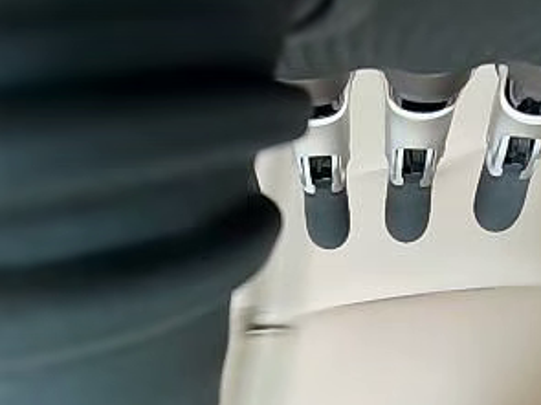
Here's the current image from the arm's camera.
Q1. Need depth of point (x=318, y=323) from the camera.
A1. 758 mm

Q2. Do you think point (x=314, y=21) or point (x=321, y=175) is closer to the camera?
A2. point (x=314, y=21)

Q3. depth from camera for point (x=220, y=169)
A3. 64 mm

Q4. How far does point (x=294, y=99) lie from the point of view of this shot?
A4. 63 mm

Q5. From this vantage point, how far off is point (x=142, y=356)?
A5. 65 mm

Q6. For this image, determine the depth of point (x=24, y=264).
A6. 57 mm

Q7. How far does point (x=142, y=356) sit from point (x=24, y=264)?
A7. 16 mm

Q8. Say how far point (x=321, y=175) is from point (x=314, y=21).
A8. 98 mm

